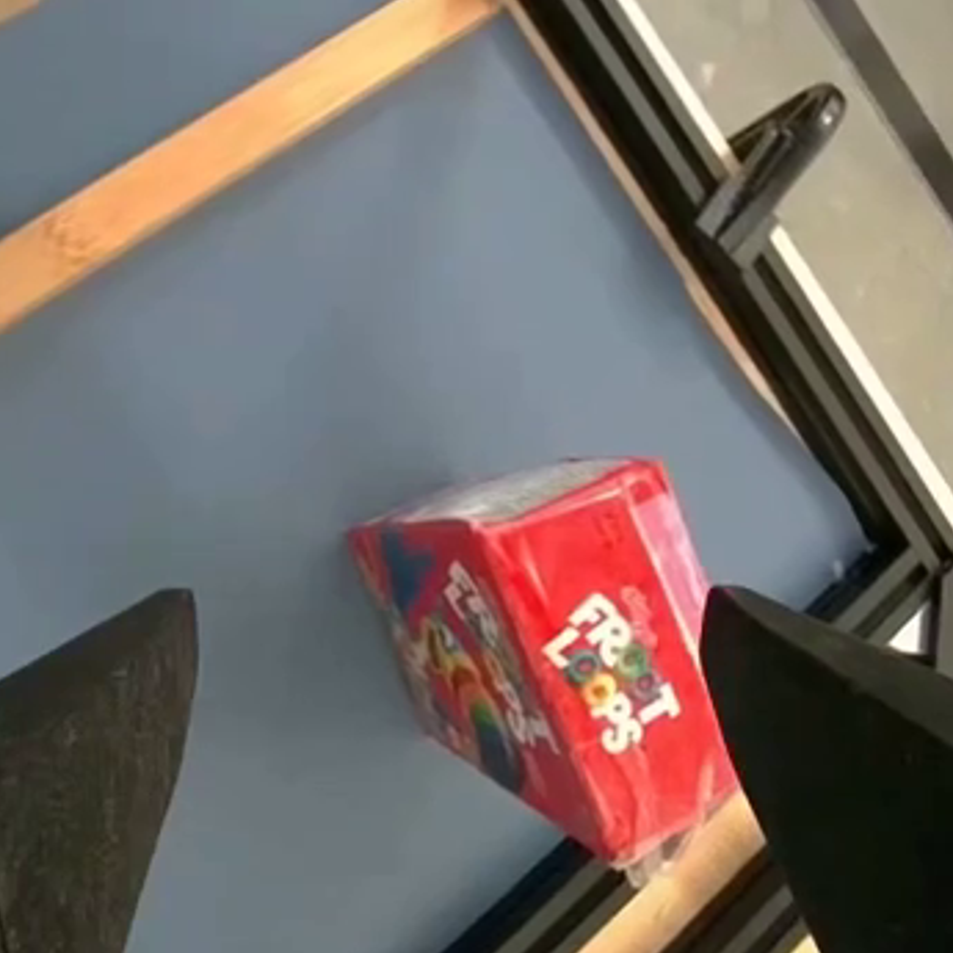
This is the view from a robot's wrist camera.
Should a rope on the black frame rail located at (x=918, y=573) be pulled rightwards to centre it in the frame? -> No
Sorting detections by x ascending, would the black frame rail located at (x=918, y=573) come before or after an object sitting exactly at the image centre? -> After
